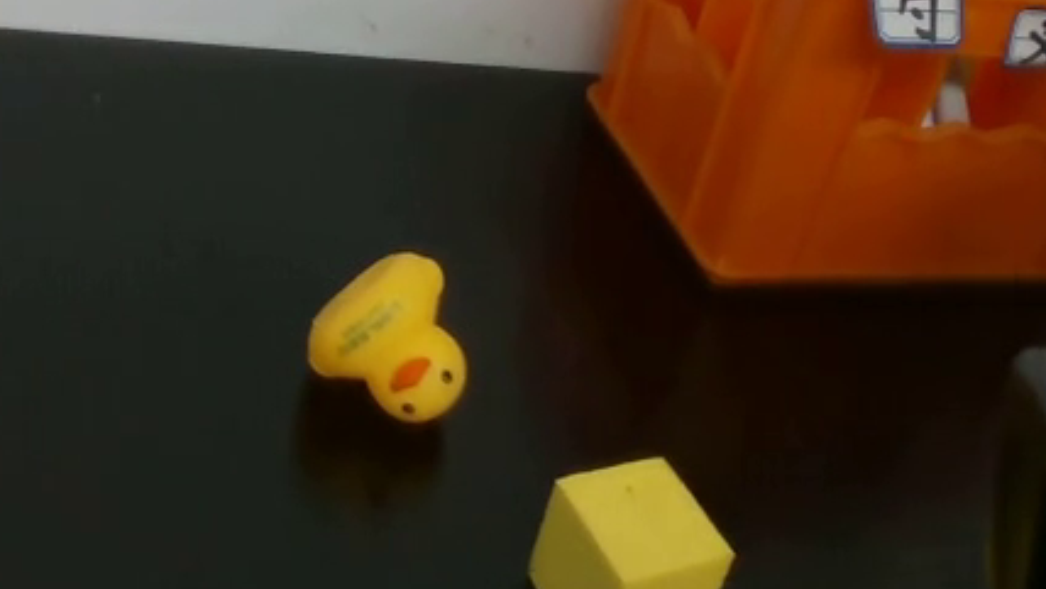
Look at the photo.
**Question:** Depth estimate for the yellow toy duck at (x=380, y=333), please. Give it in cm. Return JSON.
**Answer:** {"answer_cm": 44.7}

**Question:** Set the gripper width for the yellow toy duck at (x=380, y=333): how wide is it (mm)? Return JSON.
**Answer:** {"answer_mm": 46}

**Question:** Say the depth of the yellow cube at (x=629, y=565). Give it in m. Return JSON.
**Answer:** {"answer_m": 0.382}

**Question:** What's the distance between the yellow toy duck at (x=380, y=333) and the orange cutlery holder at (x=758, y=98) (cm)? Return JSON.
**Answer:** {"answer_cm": 16.9}

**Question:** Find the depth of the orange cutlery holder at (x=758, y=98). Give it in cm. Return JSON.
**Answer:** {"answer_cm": 53.3}

